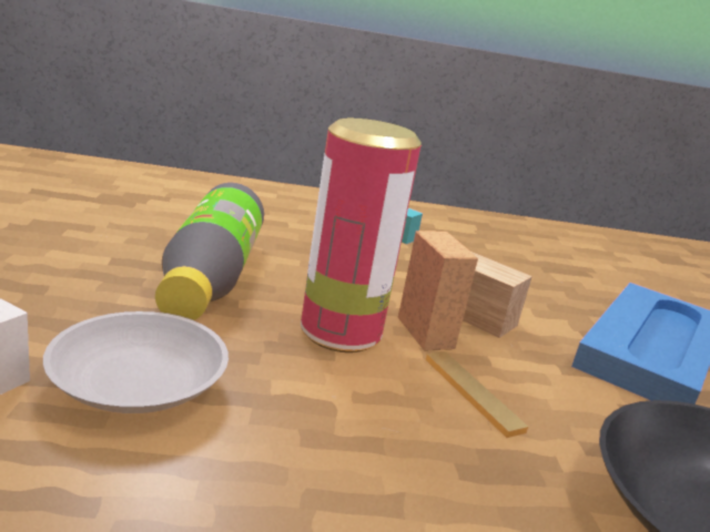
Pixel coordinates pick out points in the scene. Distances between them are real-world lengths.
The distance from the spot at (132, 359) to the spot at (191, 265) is 6.7cm.
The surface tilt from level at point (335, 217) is 90 degrees.
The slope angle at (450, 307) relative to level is 90 degrees.
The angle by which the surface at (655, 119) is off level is 90 degrees.
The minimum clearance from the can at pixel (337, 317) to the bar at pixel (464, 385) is 3.0cm.
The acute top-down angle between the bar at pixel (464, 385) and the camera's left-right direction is 62 degrees.
